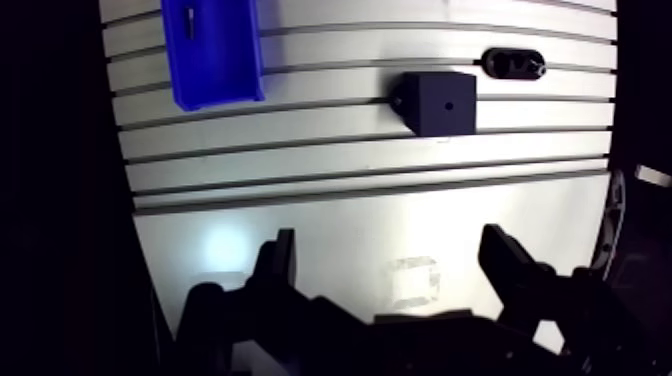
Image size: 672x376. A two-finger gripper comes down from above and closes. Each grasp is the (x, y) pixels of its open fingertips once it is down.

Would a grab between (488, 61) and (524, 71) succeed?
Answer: No

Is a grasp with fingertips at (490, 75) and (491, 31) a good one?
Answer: No

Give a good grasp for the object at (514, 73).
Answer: [[506, 93], [517, 38]]

